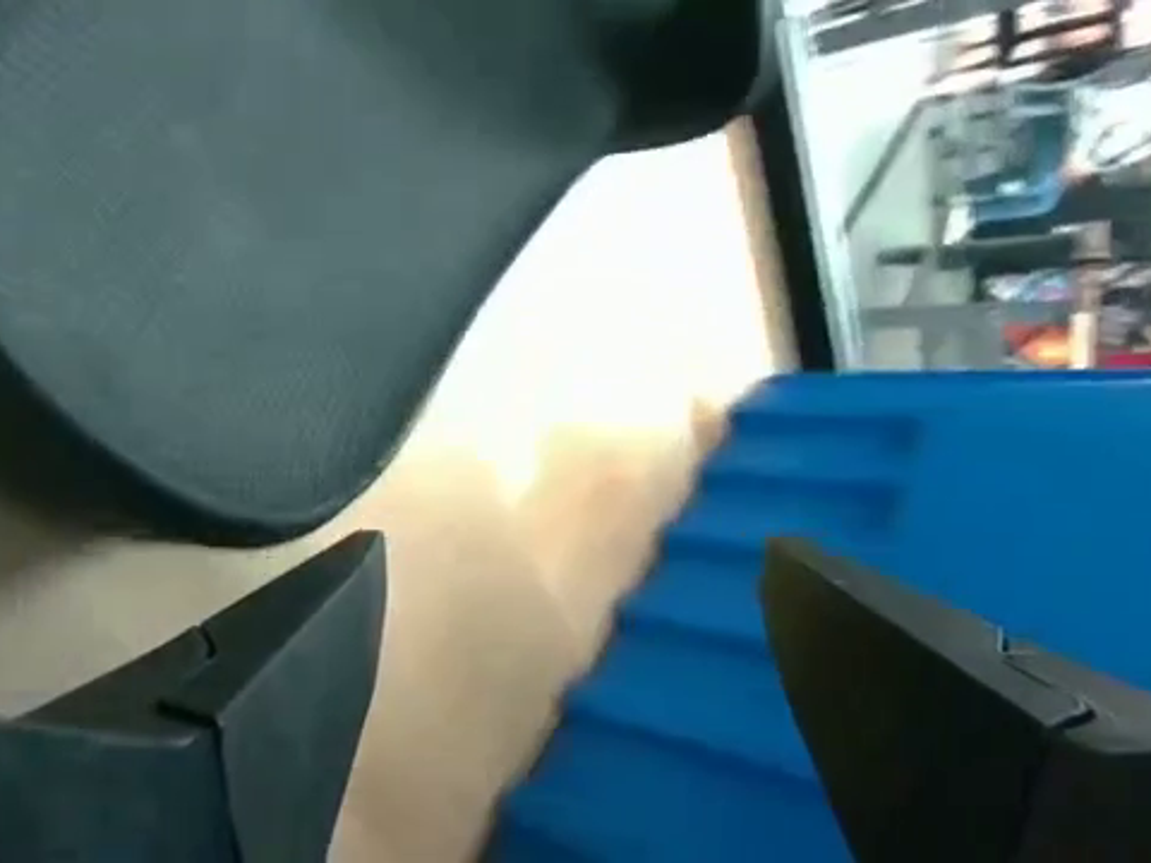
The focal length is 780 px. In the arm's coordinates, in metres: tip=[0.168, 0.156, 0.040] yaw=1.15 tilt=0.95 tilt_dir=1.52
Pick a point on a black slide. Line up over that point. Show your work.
Black slide: at (207, 267)
Going straight down, the gripper lands at: (342, 532)
Gap right in the picture ≈ -0.038 m
Gap up in the picture ≈ 0.041 m
Picture right, in the arm's axes = (cos(yaw), sin(yaw)) = (cos(1.15), sin(1.15)) = (0.408, 0.913)
Picture up, in the arm's axes = (-sin(yaw), cos(yaw)) = (-0.913, 0.408)
Move = gap right · picture right + gap up · picture up = -0.038 · (0.408, 0.913) + 0.041 · (-0.913, 0.408) = (-0.053, -0.018) m
Target = tip + move = (0.168, 0.156) + (-0.053, -0.018) = (0.115, 0.138) m
Length of the move = √((-0.053)² + (-0.018)²) = 0.056 m
Already lined up (within 0.02 m)? 0.056 ≥ 0.02, so no
